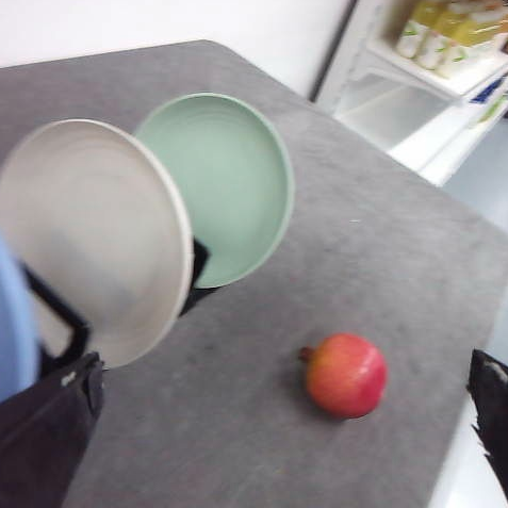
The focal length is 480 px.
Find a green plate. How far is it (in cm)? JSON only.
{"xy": [222, 151], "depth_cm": 52.4}
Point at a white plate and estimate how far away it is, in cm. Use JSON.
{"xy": [88, 209], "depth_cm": 42.6}
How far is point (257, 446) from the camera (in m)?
0.44
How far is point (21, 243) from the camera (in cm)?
44.4
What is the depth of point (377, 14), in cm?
155.4
